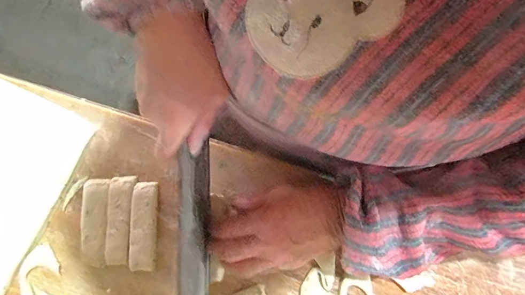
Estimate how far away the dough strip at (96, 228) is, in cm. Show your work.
Edge pixels: (96, 179), (91, 265)
True span ≈ 9.2 cm
Span in pixels = √((96 − 91)² + (265 − 179)²) = 86 px
Focal length ≈ 330 px
Distance from the camera = focal length × true span / span in pixels = 330 × 9.2 / 86 = 35.3 cm
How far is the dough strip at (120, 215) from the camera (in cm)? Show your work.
Edge pixels: (123, 176), (113, 265)
True span ≈ 9.6 cm
Span in pixels = √((123 − 113)² + (265 − 176)²) = 90 px
Distance from the camera = focal length × true span / span in pixels = 330 × 9.6 / 90 = 35.2 cm
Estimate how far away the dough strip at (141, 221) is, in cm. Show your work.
Edge pixels: (145, 181), (141, 270)
True span ≈ 9.5 cm
Span in pixels = √((145 − 141)² + (270 − 181)²) = 89 px
Distance from the camera = focal length × true span / span in pixels = 330 × 9.5 / 89 = 35.2 cm
